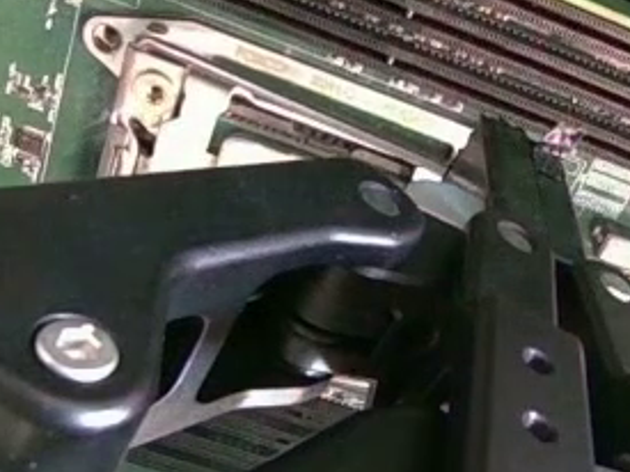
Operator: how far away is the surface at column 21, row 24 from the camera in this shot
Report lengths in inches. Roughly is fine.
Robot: Somewhere near 7 in.
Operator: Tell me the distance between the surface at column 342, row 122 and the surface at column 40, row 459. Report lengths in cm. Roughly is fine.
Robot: roughly 13 cm
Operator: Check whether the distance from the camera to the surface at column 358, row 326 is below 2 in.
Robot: No
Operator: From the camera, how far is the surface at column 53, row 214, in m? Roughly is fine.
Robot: It's roughly 0.09 m from the lens.
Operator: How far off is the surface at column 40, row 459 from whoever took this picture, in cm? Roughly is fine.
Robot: About 7 cm.
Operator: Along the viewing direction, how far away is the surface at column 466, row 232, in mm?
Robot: Close to 122 mm.
